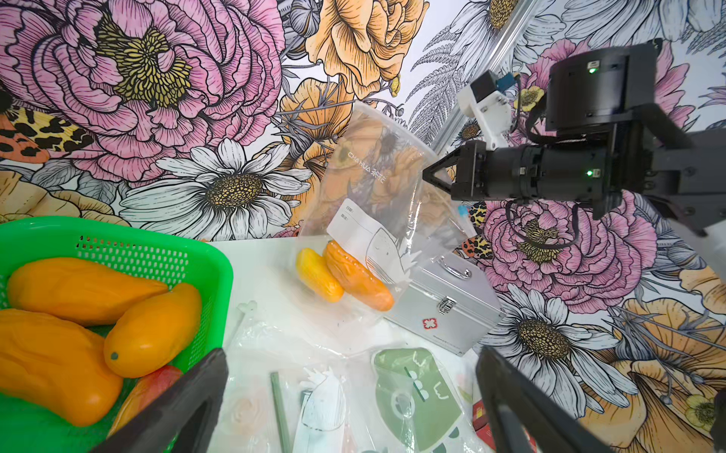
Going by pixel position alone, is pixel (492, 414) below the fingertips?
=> yes
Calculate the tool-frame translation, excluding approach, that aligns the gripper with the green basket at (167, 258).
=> left: 11.3 inches; down: 5.5 inches
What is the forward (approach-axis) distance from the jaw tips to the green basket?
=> 10.3 inches
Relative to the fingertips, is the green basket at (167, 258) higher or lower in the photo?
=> higher
